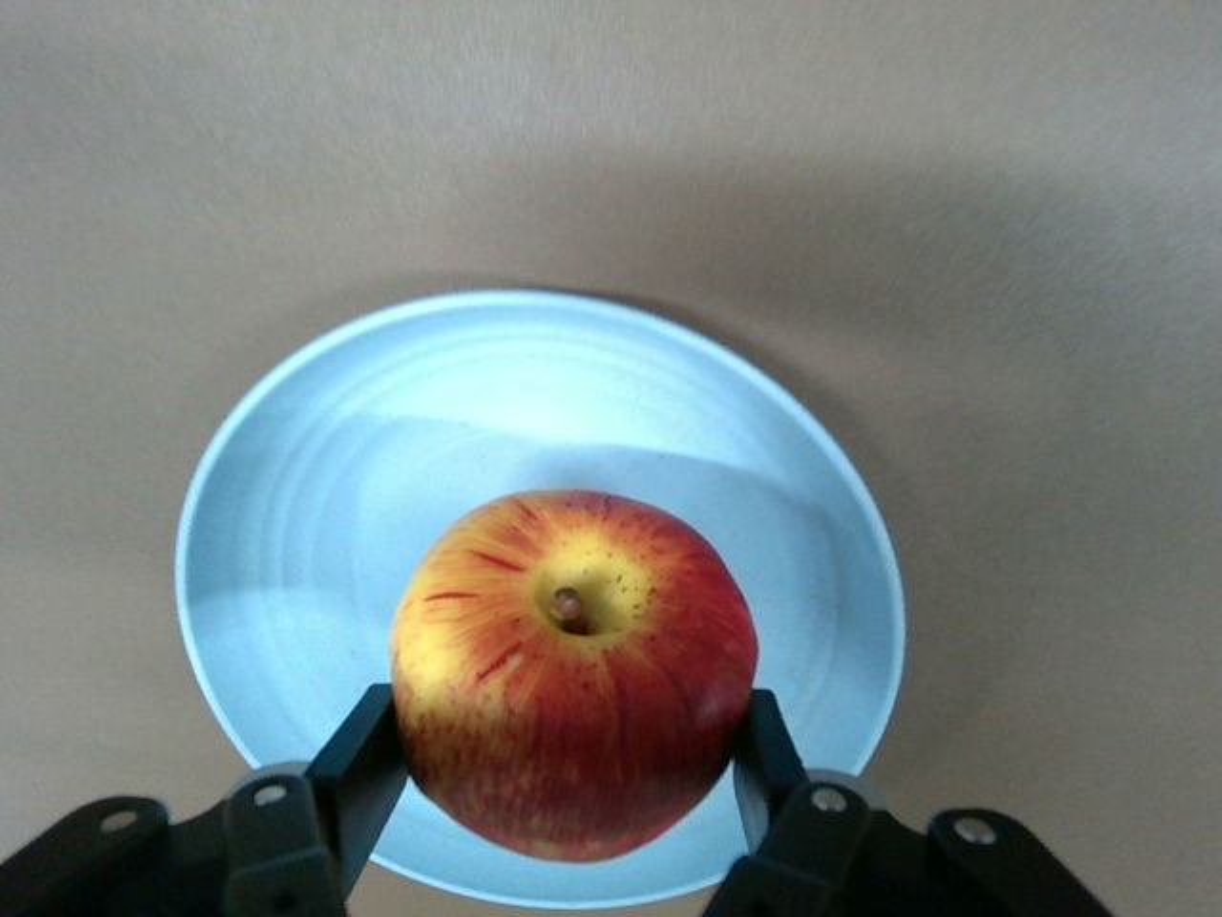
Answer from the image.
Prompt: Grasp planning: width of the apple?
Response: 6.5 cm

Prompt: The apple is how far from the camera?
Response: 12.6 cm

